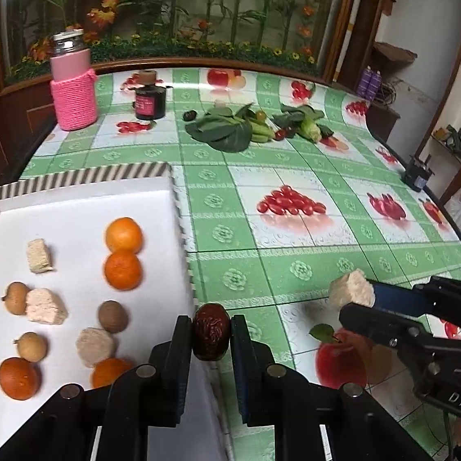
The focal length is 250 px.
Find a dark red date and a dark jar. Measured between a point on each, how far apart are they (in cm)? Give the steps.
Dark red date: at (210, 331), depth ≈ 11.2 cm
Dark jar: at (150, 100), depth ≈ 36.3 cm
Difference across the image ≈ 31.9 cm
Depth difference = 36.3 - 11.2 = 25.1 cm
Distance = √(difference across the image² + depth difference²) = √(31.9² + 25.1²) = 40.6 cm
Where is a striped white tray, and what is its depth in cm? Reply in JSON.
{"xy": [71, 182], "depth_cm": 23.1}
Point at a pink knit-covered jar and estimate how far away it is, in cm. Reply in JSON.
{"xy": [72, 81], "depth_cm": 28.4}
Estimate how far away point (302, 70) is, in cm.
107.8
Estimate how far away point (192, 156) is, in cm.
32.6
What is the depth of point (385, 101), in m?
1.124
